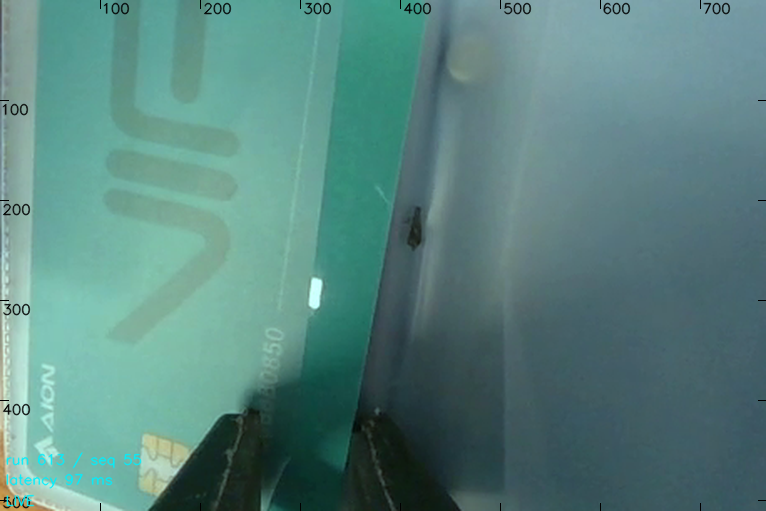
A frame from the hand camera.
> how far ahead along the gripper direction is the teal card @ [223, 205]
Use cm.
0.9
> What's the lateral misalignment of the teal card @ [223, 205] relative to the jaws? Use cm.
1.1 left
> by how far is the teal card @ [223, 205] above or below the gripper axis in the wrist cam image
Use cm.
3.5 up
